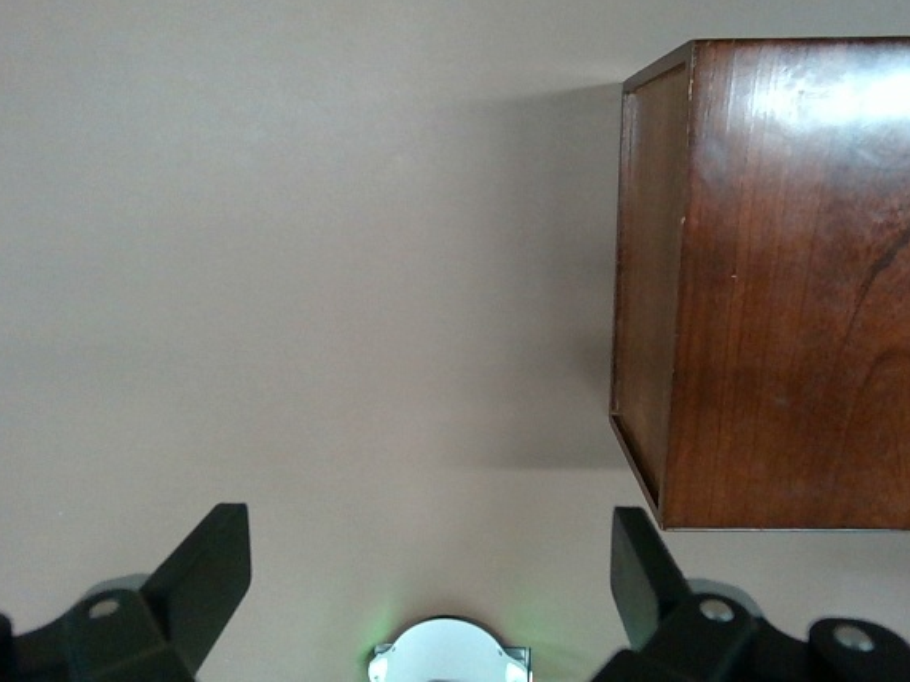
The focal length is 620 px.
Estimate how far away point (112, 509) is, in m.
0.71
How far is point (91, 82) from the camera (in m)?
0.61
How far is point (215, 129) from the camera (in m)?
0.61
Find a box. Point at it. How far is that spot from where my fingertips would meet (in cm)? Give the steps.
Where the fingertips would meet: at (430, 539), depth: about 16.4 cm
Box: at (813, 286), depth: about 41.5 cm
Ahead = object depth - fingertip depth = 41.5 - 16.4 = 25.1 cm
Right of the fingertips: about 24.3 cm
Down from the fingertips: about -7.6 cm
Straight-line distance = sqrt(ahead^2 + right^2 + down^2) = sqrt(25.1^2 + 24.3^2 + (-7.6)^2) = 35.8 cm
